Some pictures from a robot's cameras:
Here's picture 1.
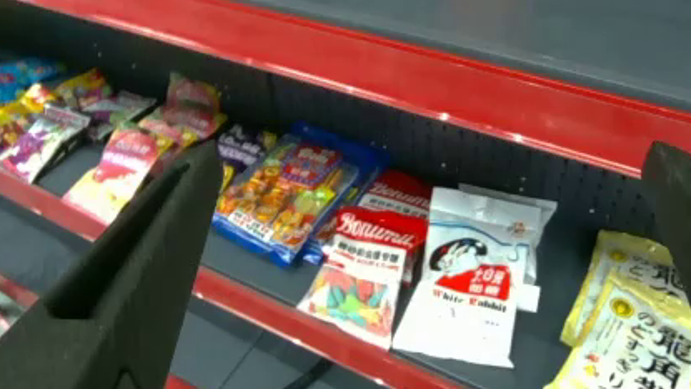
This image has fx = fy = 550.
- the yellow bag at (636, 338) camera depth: 58.5 centimeters
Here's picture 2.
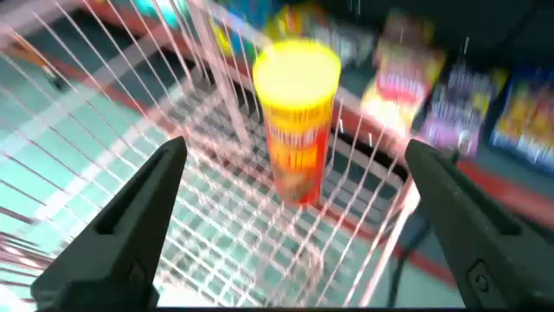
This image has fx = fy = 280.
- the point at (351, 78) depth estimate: 61.5 centimeters
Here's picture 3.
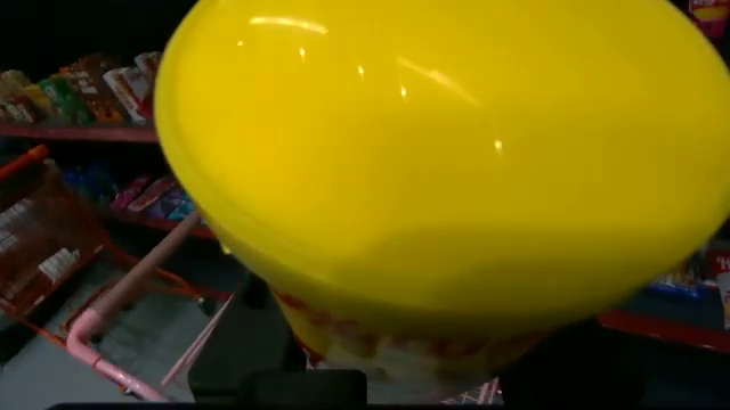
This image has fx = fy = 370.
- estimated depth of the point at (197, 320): 154.1 centimeters
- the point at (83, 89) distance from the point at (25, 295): 84.6 centimeters
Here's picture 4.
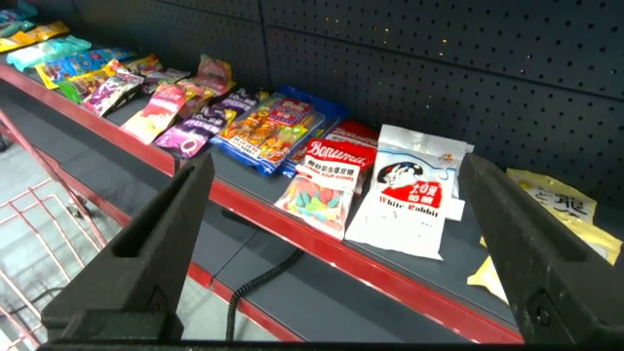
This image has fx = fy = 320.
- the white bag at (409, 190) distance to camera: 47.9 centimeters
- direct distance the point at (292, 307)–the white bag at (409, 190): 48.7 centimeters
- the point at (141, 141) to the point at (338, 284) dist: 57.4 centimeters
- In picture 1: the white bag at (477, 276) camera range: 63.0 centimeters
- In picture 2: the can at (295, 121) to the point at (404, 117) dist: 39.1 centimeters
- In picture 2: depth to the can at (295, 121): 23.5 centimeters
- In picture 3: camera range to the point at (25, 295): 134.2 centimeters
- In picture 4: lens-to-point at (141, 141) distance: 65.3 centimeters
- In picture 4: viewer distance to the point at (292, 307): 80.2 centimeters
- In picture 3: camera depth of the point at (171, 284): 159.5 centimeters
